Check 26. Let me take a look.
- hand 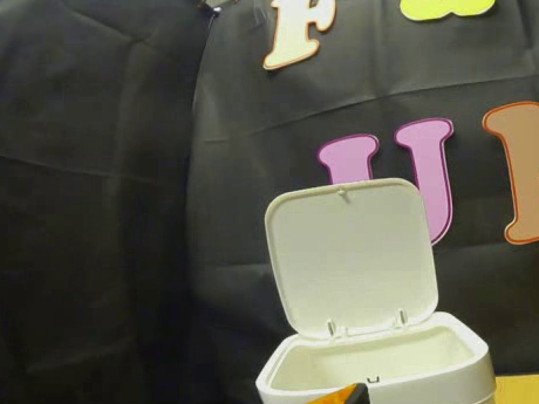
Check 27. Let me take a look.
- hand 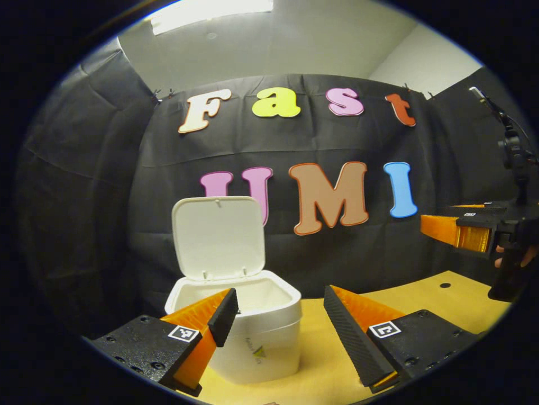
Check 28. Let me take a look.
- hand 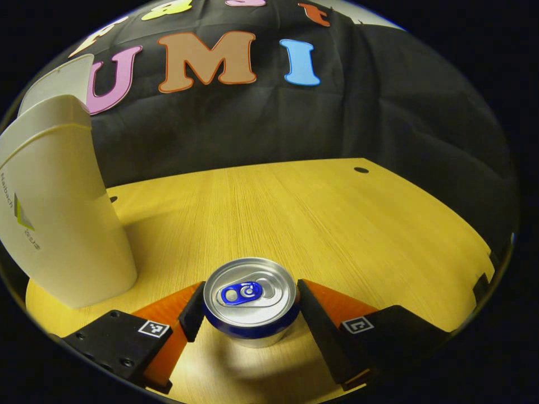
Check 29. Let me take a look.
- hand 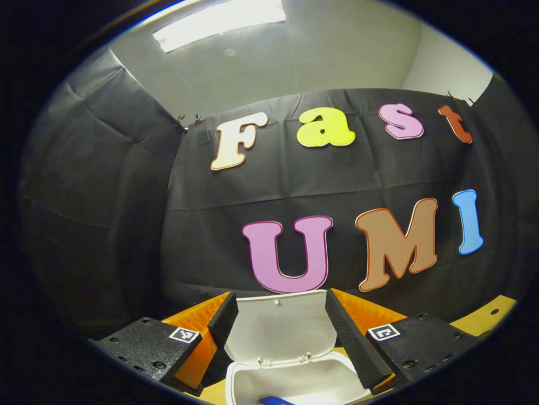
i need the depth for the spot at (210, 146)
77.9 centimeters

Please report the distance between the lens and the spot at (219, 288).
58.5 centimeters

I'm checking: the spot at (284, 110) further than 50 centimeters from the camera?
Yep

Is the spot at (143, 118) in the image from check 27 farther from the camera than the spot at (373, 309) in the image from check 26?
Yep

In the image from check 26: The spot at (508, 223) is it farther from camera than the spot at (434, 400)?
Yep

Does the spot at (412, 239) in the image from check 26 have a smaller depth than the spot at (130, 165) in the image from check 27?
Yep

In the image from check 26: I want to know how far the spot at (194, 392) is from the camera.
87.7 centimeters

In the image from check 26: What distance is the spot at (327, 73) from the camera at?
84.6 centimeters

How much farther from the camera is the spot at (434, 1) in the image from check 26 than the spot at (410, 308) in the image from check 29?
33.0 centimeters

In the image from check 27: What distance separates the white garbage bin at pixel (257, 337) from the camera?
20.3 centimeters

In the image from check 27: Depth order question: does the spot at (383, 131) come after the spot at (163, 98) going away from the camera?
Nope

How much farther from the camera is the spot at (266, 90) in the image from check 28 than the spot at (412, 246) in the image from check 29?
8.8 centimeters

